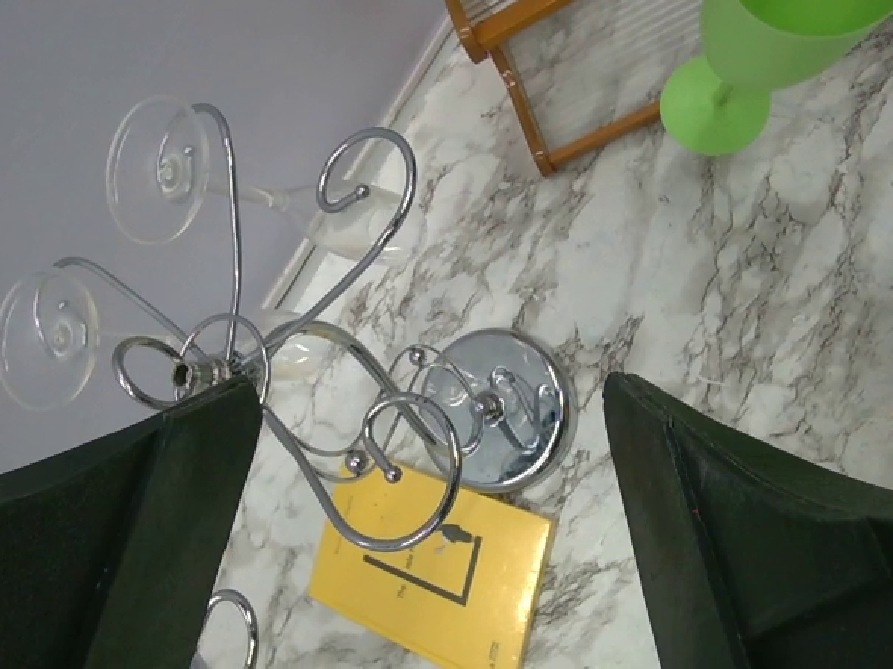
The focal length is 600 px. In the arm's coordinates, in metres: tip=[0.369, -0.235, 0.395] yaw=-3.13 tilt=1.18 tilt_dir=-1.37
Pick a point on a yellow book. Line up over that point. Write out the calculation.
Yellow book: pixel (432, 571)
Spot straight below the gripper: (645, 446)
Offset right in the picture ~ -0.189 m
Offset up in the picture ~ -0.104 m
Picture right, in the arm's axes = (cos(yaw), sin(yaw)) = (cos(-3.13), sin(-3.13)) = (-1.000, -0.012)
Picture up, in the arm's axes = (-sin(yaw), cos(yaw)) = (0.012, -1.000)
Move = offset right * picture right + offset up * picture up = -0.189 * (-1.000, -0.012) + (-0.104) * (0.012, -1.000) = (0.188, 0.106) m
Target = tip + move = (0.369, -0.235) + (0.188, 0.106) = (0.557, -0.129) m
Distance to move = sqrt(0.188**2 + 0.106**2) = 0.216 m
Already lined up (within 0.02 m)? 0.216 >= 0.02, so no
